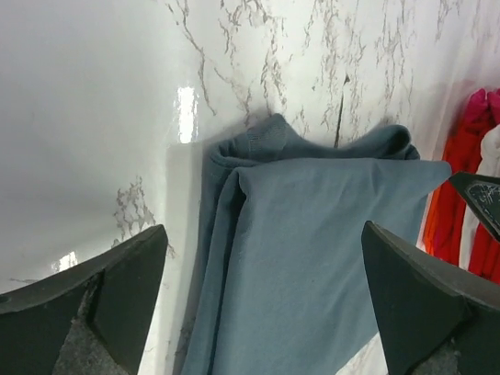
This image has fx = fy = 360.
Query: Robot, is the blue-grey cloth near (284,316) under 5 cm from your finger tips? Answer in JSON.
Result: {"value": false}
